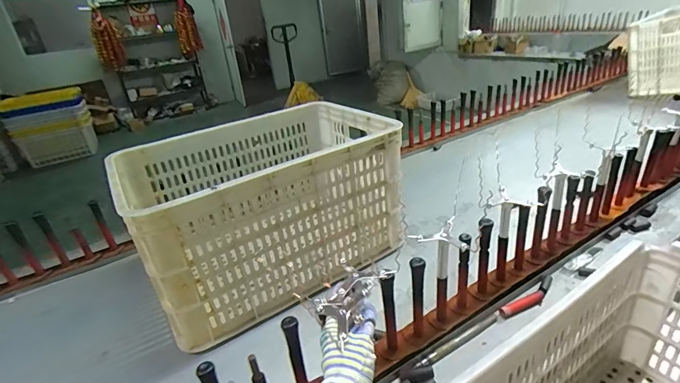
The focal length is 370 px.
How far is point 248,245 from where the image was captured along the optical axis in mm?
648

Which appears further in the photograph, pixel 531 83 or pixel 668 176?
pixel 531 83

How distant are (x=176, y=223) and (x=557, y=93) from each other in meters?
1.89

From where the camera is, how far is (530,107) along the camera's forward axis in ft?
5.67

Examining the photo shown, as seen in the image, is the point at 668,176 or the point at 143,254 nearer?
the point at 143,254

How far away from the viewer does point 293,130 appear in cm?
101.8

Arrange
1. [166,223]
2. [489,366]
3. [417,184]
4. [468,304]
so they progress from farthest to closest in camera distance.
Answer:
[417,184] → [468,304] → [166,223] → [489,366]

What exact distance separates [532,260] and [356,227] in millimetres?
356

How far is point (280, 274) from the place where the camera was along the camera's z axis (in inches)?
27.95

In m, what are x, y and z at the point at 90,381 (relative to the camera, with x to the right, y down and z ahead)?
(-0.423, 0.322, 0.632)

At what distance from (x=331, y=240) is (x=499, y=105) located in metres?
1.26

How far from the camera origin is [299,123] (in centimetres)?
101.7

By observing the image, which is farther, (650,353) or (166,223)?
(650,353)

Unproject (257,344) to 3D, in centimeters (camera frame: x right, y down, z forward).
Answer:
(-14.2, 26.4, 64.4)

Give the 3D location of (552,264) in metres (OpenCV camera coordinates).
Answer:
(0.424, 0.146, 0.745)

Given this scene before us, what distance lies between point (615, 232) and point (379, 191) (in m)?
0.54

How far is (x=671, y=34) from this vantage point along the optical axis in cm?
160.6

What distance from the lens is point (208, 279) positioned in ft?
2.09

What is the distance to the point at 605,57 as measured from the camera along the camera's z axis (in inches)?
80.10

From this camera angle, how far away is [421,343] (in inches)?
23.54

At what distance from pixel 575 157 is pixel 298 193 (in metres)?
1.06

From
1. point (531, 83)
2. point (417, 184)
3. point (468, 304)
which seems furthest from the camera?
point (531, 83)

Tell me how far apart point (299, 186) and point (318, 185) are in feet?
0.13
